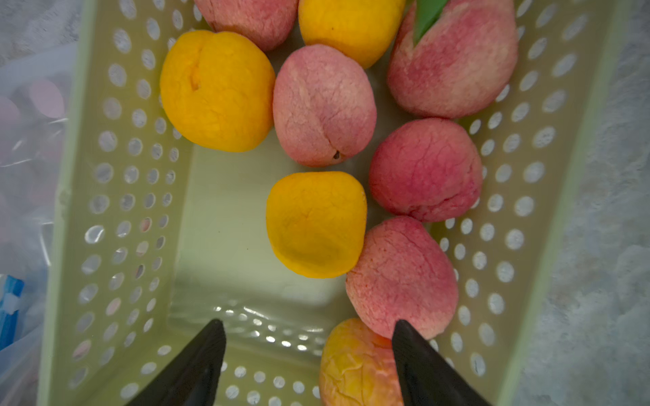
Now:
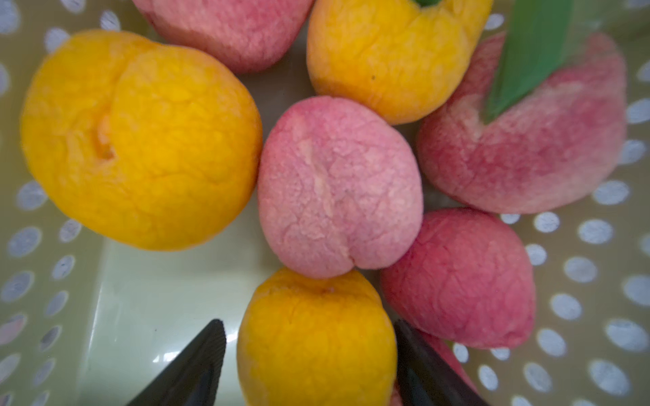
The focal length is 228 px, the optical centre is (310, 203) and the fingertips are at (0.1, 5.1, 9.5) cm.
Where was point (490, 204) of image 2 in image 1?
[430, 103]
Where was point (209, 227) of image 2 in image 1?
[244, 126]
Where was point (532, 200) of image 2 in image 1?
[453, 90]
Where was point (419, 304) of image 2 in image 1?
[385, 179]
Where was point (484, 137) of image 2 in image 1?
[414, 54]
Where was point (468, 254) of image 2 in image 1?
[413, 135]
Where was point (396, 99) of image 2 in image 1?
[350, 41]
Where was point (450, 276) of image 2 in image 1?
[400, 151]
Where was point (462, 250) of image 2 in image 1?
[410, 134]
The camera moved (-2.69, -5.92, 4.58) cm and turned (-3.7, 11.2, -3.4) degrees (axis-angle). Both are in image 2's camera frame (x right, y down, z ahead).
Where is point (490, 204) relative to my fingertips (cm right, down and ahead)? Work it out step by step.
In image 1: (430, 103)
Lens distortion: small, but non-square pixels can throw off triangulation
Estimated depth ≈ 9.1 cm
Right of the camera = (x − centre x) × depth / focal length = (490 − 310) × 9.1 / 228 = 7.2 cm
Down from the camera = (y − centre y) × depth / focal length = (204 − 203) × 9.1 / 228 = 0.0 cm
Offset = (right, down, depth) − fingertips = (7.2, 0.0, 9.1) − (0.1, 5.1, 9.5) = (7.1, -5.1, -0.4) cm
Is that point where the fingertips would close? no
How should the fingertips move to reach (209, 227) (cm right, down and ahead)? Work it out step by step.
In image 1: (244, 126)
Lens distortion: small, but non-square pixels can throw off triangulation
Estimated depth ≈ 7.6 cm
Right of the camera = (x − centre x) × depth / focal length = (209 − 310) × 7.6 / 228 = -3.4 cm
Down from the camera = (y − centre y) × depth / focal length = (227 − 203) × 7.6 / 228 = 0.8 cm
Offset = (right, down, depth) − fingertips = (-3.4, 0.8, 7.6) − (0.1, 5.1, 9.5) = (-3.5, -4.3, -1.9) cm
Is that point where the fingertips would close? no
